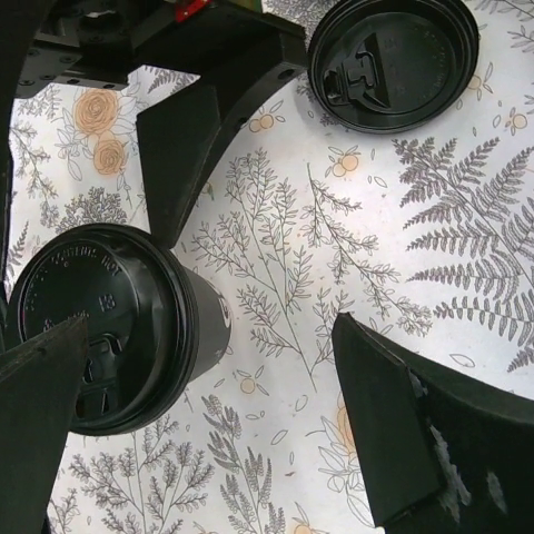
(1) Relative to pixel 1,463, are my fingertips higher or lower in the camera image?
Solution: higher
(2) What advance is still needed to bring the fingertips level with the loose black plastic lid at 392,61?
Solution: around 18.1 centimetres
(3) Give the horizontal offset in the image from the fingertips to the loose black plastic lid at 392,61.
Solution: right: 10.7 centimetres
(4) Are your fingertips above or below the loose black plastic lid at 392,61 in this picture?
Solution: below
